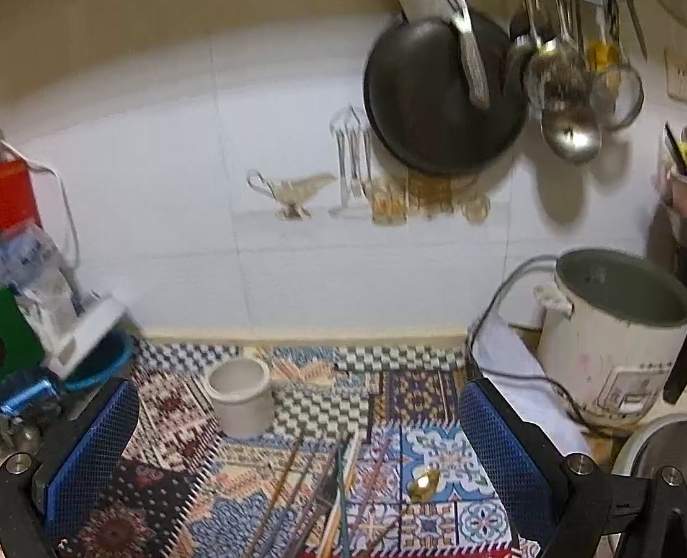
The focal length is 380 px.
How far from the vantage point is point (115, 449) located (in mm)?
85

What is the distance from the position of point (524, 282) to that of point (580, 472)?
590 millimetres

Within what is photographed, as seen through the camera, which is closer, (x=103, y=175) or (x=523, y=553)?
(x=523, y=553)

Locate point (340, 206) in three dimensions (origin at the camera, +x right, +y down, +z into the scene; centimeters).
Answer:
(-0.4, -10.6, 56.0)

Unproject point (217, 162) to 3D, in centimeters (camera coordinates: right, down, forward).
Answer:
(-18.6, -17.6, 53.1)

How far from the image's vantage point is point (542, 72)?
1.267 ft

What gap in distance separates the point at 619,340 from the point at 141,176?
72.6 cm

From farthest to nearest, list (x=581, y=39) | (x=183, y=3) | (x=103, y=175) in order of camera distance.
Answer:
(x=103, y=175), (x=183, y=3), (x=581, y=39)

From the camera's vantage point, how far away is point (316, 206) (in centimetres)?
56.1

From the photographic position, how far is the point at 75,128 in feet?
1.629

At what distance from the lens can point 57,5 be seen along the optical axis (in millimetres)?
389

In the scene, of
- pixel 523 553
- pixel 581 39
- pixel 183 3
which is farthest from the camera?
pixel 183 3

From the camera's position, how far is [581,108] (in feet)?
1.359

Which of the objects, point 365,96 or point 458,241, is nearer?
point 365,96

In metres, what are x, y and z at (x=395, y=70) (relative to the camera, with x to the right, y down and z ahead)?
(0.067, -0.244, 0.404)

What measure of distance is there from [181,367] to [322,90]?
1.706 ft

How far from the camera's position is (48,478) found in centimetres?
5.6

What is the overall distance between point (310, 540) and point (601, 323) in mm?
422

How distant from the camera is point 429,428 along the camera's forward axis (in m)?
0.500

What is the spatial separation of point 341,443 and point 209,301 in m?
0.335

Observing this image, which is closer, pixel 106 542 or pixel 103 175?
pixel 106 542

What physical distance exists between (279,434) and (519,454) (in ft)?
1.549

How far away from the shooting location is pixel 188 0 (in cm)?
41.6
